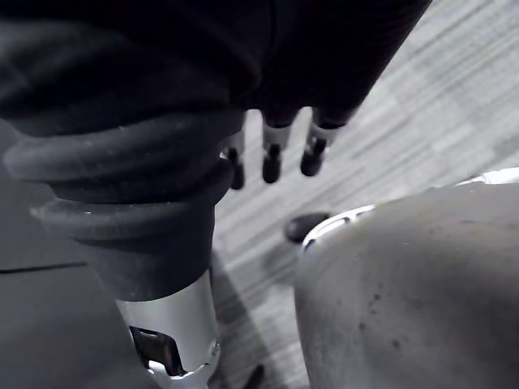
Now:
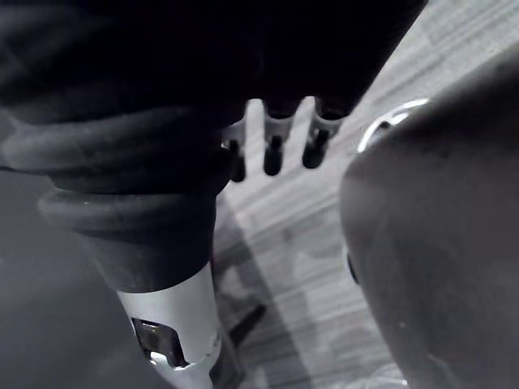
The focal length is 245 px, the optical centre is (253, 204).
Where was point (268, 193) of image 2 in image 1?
[258, 244]
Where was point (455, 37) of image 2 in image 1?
[419, 99]
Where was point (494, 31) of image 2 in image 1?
[453, 92]
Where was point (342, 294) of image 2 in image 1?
hidden
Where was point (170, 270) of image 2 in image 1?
on the gripper
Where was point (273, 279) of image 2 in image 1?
[270, 335]
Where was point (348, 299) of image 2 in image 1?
hidden
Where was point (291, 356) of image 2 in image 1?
out of view
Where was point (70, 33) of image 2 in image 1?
on the gripper
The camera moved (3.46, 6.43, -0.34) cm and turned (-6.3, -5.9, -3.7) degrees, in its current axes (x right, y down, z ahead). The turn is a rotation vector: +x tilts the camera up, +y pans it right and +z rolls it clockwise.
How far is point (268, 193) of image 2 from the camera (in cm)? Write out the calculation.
Match in image 1: (258, 244)
Lens distortion: small
With the camera's turn undone = (258, 244) rotated by (6.3, 5.9, 3.7) degrees = (281, 218)
Parallax in y = 218 - 193 = 25 px
Pixels from centre = 218 - 204 = 14 px
Depth = (focal length × move down - pixels from centre × move ahead) / parallax = (245 × 6.43 - 14 × (-0.34)) / 25 = (1575.35 - (-4.76)) / 25 = 1580.11 / 25 = 63.2 cm
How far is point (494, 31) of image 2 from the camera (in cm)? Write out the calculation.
Match in image 1: (453, 92)
Lens distortion: too large to triangulate
Estimated depth ≈ 43.3 cm
